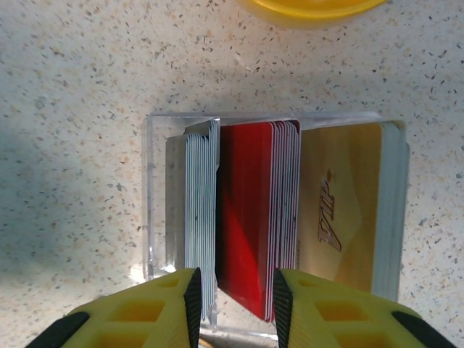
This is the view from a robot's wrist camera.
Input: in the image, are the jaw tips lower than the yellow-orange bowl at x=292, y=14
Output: Yes.
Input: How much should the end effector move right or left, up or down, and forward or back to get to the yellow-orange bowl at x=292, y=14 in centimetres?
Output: 2.2 centimetres right, 8.1 centimetres up and 6.3 centimetres forward to reach the yellow-orange bowl.
